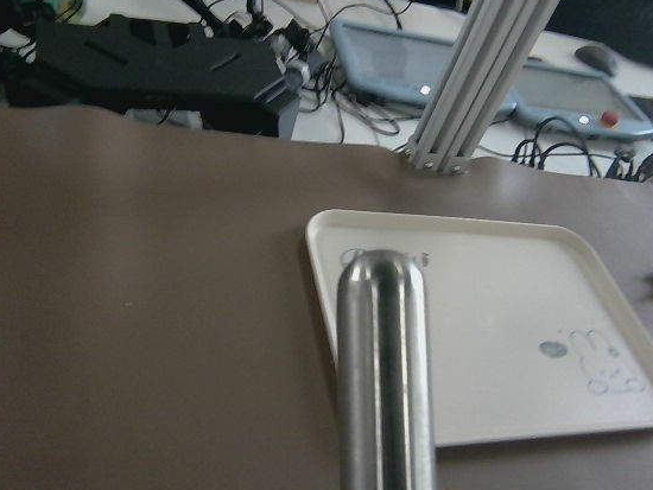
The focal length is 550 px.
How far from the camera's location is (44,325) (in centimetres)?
31.7

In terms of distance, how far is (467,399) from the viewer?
350 mm

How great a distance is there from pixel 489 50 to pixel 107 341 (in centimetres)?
38.3

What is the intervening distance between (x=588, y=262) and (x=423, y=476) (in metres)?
0.443

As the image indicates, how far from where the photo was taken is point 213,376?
32.3 centimetres

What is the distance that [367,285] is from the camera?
0.102 metres

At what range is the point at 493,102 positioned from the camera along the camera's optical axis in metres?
0.497

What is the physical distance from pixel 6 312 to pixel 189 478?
13.8cm

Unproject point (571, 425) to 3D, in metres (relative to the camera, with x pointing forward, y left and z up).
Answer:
(0.358, -0.161, -0.119)

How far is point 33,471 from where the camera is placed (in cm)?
27.8

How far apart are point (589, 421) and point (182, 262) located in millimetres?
288

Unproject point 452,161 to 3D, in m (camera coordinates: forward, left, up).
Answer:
(0.531, -0.123, 0.081)

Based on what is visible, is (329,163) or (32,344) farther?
(329,163)

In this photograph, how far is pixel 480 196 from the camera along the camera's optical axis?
52.2 cm

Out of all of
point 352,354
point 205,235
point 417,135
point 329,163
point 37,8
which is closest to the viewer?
point 352,354

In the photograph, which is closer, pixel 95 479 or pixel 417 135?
pixel 95 479

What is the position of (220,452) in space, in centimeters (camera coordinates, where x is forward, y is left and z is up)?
(30.2, 5.7, -11.2)

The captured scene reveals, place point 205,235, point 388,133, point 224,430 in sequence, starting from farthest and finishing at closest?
point 388,133, point 205,235, point 224,430

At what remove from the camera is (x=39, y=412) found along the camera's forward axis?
29.2 cm

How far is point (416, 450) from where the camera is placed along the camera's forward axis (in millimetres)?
92

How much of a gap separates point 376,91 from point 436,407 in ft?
1.702

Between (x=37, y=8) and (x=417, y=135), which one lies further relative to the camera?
(x=37, y=8)

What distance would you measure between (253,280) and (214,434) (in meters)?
0.100
